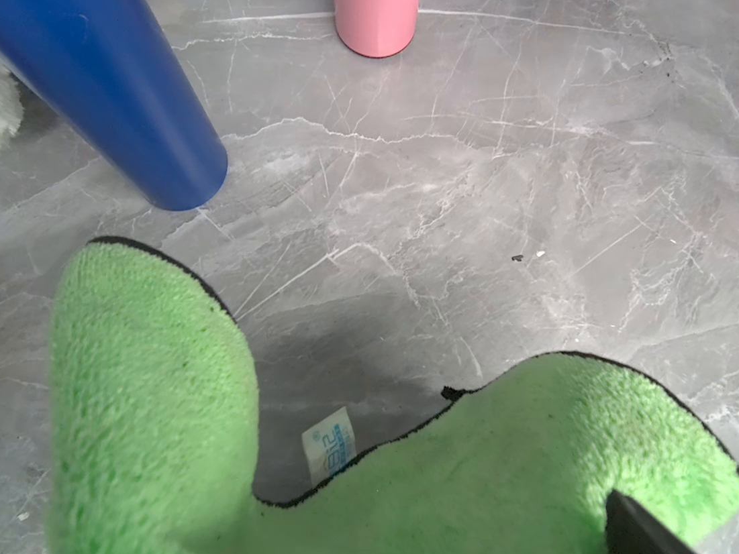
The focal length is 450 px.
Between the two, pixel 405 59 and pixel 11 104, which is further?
pixel 405 59

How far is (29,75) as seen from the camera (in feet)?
0.63

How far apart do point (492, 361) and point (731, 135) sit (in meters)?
0.26

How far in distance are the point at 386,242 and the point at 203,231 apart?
5.04 inches

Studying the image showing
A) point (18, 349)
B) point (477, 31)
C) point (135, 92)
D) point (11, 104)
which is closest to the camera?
point (135, 92)

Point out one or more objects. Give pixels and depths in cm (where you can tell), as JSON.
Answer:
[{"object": "small white label", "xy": [329, 445], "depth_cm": 28.6}, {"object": "crumpled green cloth", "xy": [159, 417]}]

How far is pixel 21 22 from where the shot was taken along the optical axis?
0.550 feet

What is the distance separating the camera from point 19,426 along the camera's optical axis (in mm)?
292

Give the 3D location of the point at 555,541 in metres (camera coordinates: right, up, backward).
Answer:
(0.037, -0.049, -0.088)

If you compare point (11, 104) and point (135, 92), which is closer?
point (135, 92)

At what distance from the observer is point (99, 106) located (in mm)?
215

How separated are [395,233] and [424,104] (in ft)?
0.34

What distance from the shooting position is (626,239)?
319mm

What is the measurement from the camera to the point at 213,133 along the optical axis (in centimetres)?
30.1

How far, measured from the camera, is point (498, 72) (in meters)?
0.35

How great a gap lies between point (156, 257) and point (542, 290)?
0.871ft

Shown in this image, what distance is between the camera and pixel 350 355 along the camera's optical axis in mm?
300

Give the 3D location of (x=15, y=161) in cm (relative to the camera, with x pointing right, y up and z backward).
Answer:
(-25.4, 7.8, -33.7)
